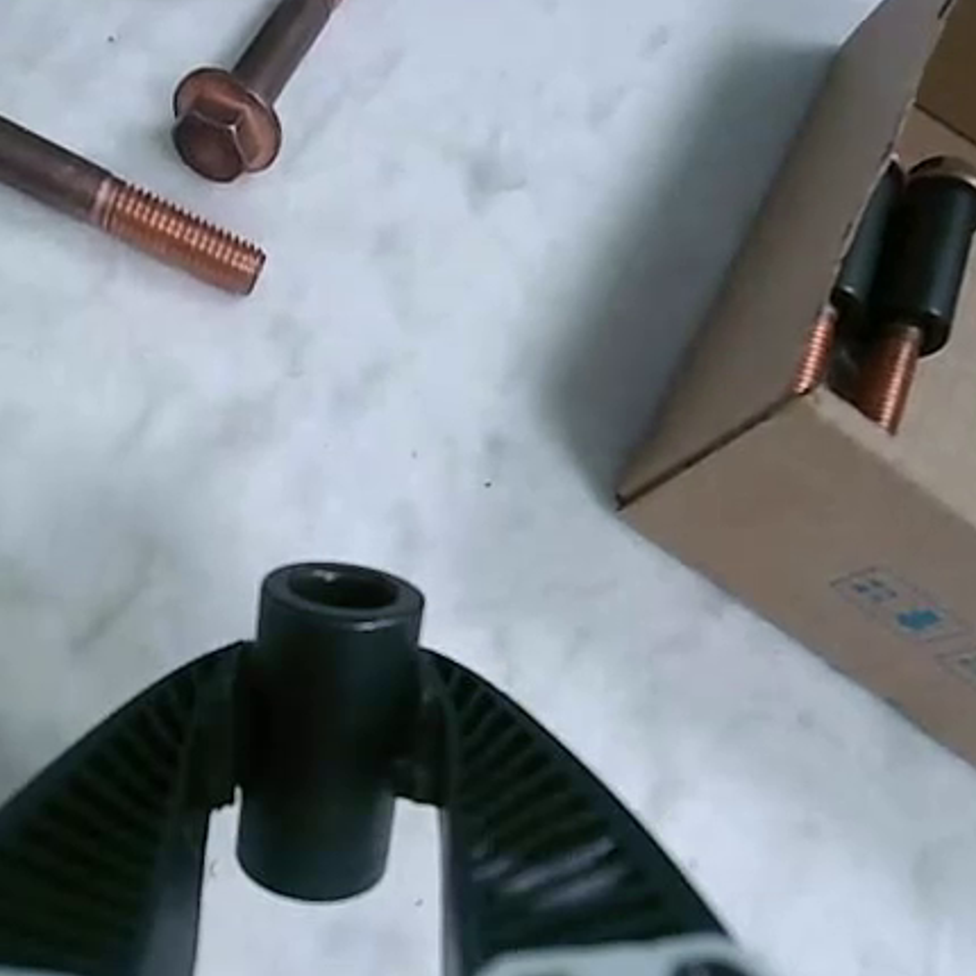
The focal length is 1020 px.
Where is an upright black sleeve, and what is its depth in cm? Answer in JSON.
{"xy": [334, 720], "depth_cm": 11.5}
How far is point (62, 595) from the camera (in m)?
0.15
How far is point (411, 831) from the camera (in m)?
0.16
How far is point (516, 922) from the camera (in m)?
0.09
